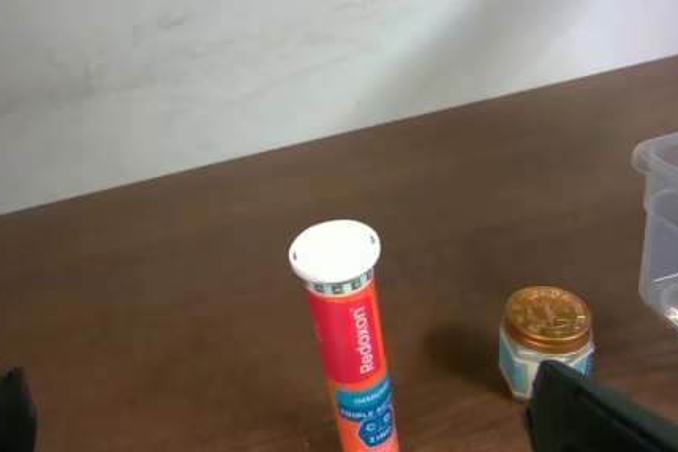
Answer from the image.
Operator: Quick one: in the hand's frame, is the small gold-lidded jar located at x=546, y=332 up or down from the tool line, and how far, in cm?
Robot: The TCP, moving up or down in the gripper frame to center on the small gold-lidded jar located at x=546, y=332, needs to go 8.6 cm down.
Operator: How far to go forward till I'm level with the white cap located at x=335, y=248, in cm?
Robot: The white cap located at x=335, y=248 lies ahead of the gripper tips, along the gripper axis, by 8.7 cm.
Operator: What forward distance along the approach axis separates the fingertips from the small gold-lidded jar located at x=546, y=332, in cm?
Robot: Moving straight along its axis, the tool tip reaches the level of the small gold-lidded jar located at x=546, y=332 after 12.0 cm.
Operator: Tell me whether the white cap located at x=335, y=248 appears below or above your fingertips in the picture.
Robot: The white cap located at x=335, y=248 appears above the fingertips in the picture.
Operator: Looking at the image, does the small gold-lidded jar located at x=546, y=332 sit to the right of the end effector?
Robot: Yep
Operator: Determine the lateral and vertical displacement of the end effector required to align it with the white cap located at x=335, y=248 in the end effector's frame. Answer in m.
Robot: To center the white cap located at x=335, y=248 on the tool axis, the gripper moves 0.018 m right and 0.021 m down.
